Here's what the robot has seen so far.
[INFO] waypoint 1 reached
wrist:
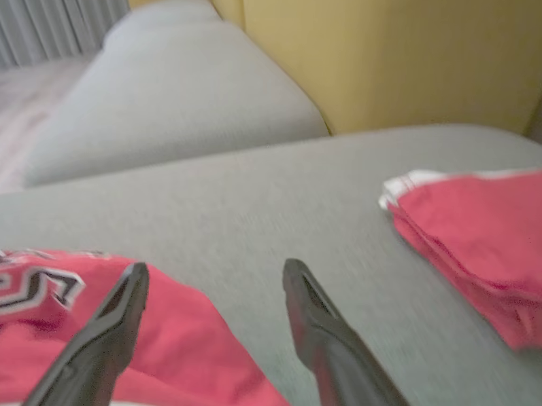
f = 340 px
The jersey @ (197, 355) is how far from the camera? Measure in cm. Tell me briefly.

Its depth is about 15.8 centimetres.

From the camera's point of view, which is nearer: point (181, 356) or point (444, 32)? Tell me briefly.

Point (181, 356).

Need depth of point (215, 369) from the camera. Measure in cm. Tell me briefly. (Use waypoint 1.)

About 15.8 centimetres from the camera.

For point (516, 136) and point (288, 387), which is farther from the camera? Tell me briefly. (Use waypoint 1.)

Point (516, 136) is deeper.

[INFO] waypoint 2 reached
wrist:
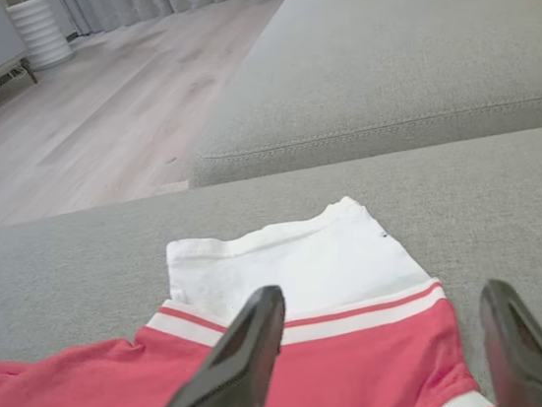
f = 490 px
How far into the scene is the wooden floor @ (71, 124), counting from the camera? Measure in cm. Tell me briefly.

Close to 217.5 centimetres.

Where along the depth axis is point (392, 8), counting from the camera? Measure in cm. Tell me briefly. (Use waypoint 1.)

Somewhere near 49.1 centimetres.

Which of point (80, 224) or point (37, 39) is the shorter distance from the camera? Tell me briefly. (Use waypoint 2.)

Point (80, 224), I think.

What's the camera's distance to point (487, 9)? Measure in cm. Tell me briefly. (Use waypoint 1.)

49.6 centimetres.

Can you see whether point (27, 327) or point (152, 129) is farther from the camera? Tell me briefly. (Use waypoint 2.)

Point (152, 129) is farther.

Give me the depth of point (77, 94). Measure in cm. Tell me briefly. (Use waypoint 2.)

Its depth is about 257.6 centimetres.

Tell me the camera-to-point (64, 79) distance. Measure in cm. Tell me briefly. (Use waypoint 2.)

It's roughly 291.6 centimetres from the lens.

